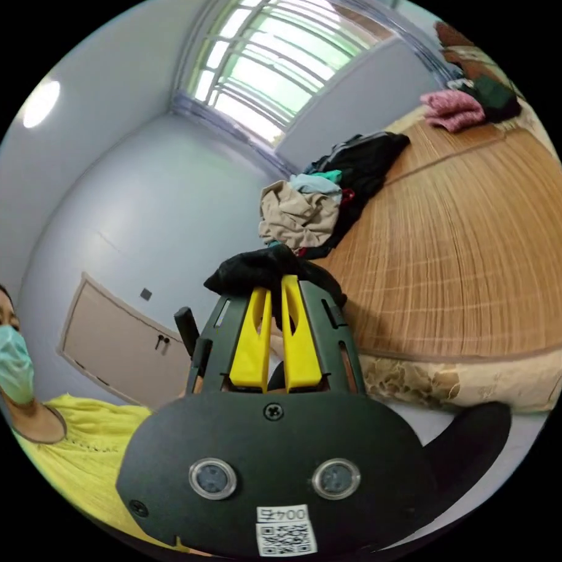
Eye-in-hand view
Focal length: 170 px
Checking: how far is the surface at (142, 231) from the surface at (292, 144)?
(A) 3.85 m
(B) 2.56 m
(C) 1.70 m
(D) 1.13 m
-> B
So how far away from us is the surface at (137, 279) in this picture?
(A) 3.22 m
(B) 1.64 m
(C) 6.34 m
-> B
What is the depth value of the surface at (351, 280)?
(A) 0.64 m
(B) 1.14 m
-> A
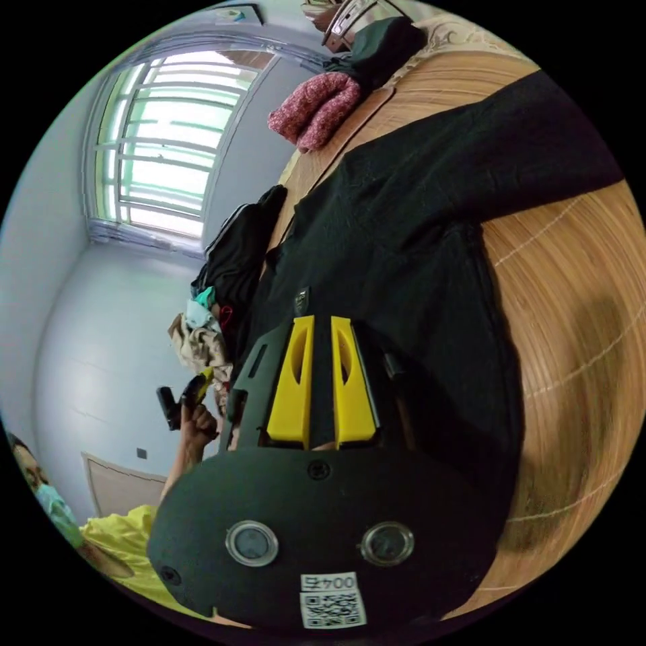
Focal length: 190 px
Checking: how far is the surface at (384, 319) from the surface at (193, 285)?
(A) 0.24 m
(B) 0.63 m
(C) 0.39 m
(D) 1.04 m
-> D
So how far away from us is the surface at (330, 200) in this picture?
(A) 0.60 m
(B) 0.29 m
-> B
What is the depth value of the surface at (193, 285)?
(A) 0.86 m
(B) 0.49 m
-> A
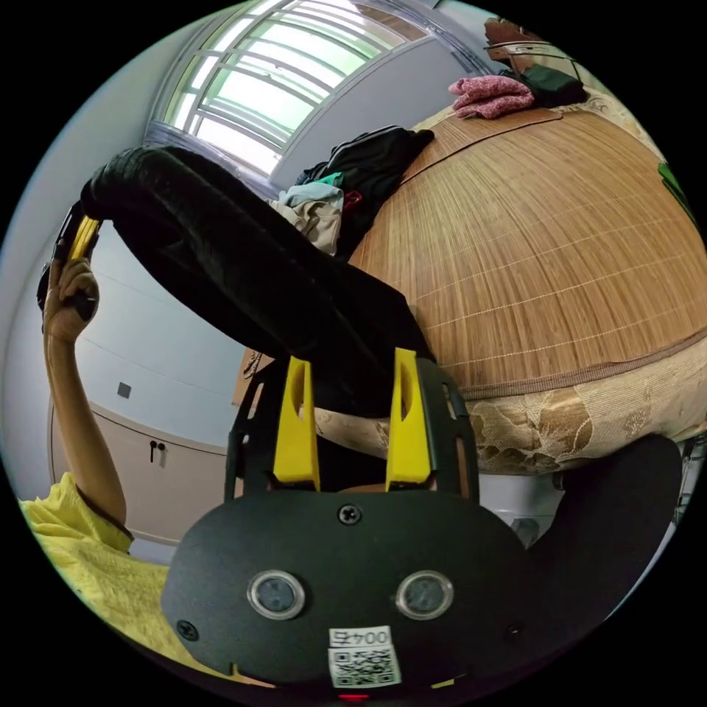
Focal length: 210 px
Checking: how far is the surface at (378, 232) from the surface at (177, 445)?
(A) 2.16 m
(B) 0.52 m
(C) 4.39 m
(D) 1.06 m
-> A
So how far away from us is the surface at (378, 232) in this picture?
(A) 0.92 m
(B) 0.62 m
-> B
What is the depth value of the surface at (216, 486)?
(A) 1.48 m
(B) 0.84 m
-> A
